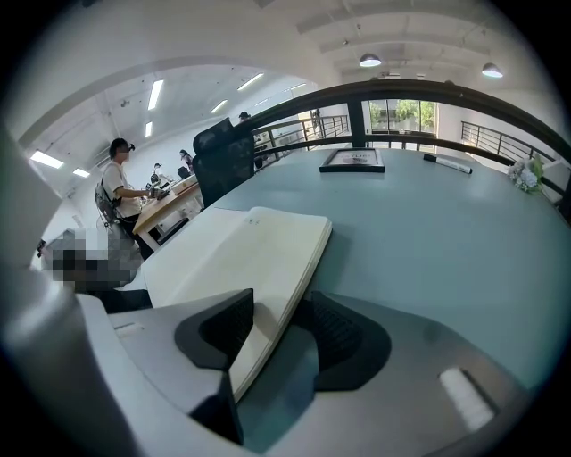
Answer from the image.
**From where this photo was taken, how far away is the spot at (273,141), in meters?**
about 2.139m

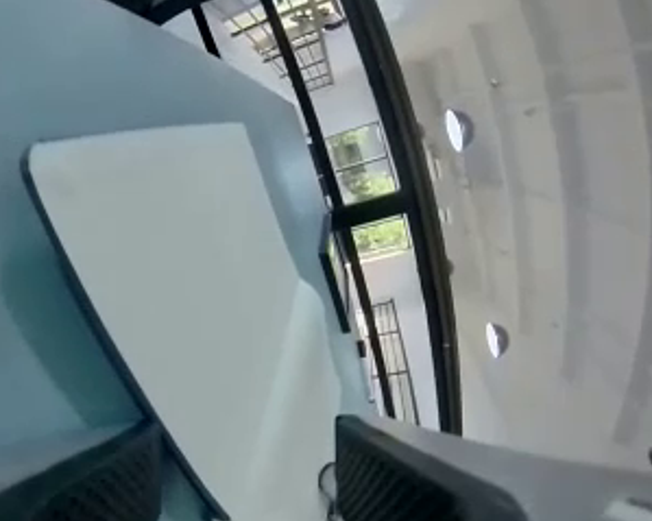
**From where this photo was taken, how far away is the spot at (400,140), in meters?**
about 0.764m

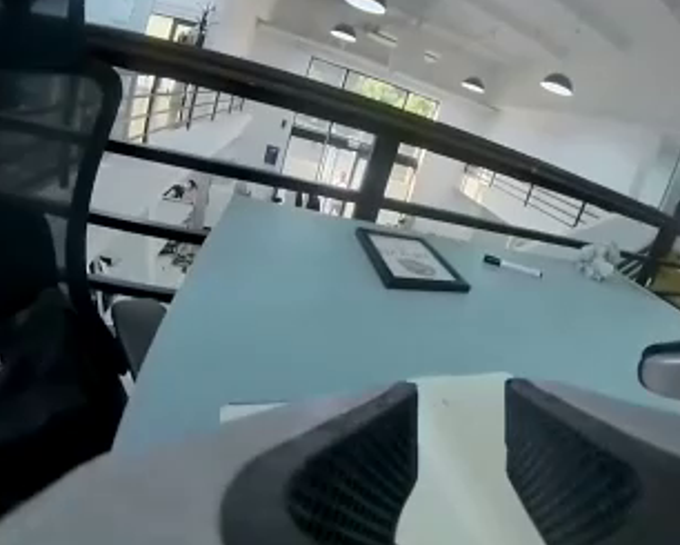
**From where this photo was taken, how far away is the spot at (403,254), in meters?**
about 0.601m

